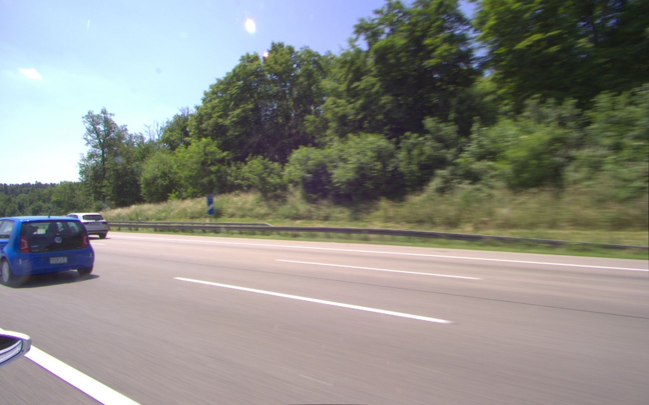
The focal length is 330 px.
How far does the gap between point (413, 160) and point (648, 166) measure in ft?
39.2

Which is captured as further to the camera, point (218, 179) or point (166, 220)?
point (218, 179)

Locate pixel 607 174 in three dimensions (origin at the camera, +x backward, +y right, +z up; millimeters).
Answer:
(-17008, 14473, 1663)

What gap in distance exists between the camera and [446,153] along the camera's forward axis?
888 inches

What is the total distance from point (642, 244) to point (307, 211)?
18.0 meters

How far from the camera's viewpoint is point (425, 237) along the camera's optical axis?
16.9m

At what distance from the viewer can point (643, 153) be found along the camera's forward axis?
16461 mm

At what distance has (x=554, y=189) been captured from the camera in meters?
17.0

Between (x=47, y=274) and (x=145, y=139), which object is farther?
(x=145, y=139)

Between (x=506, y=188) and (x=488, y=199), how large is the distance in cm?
139

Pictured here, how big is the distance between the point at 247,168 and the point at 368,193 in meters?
15.7

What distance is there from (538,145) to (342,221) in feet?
40.0

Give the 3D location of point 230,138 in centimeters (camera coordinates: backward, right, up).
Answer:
(-3764, -1078, 766)

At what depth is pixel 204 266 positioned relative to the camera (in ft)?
31.5

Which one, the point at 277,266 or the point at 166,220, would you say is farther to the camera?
the point at 166,220

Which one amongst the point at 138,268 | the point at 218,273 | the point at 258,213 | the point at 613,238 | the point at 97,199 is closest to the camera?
the point at 218,273

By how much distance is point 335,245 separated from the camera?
1678 centimetres

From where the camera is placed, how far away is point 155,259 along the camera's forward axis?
36.7 feet

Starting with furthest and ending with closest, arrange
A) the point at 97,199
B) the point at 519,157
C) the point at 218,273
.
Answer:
the point at 97,199 > the point at 519,157 > the point at 218,273

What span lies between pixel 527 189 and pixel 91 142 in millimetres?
86262

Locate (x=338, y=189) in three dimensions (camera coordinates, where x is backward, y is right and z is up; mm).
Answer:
(-24371, 963, 1371)

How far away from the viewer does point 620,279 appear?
7981 mm

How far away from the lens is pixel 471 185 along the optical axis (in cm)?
2013
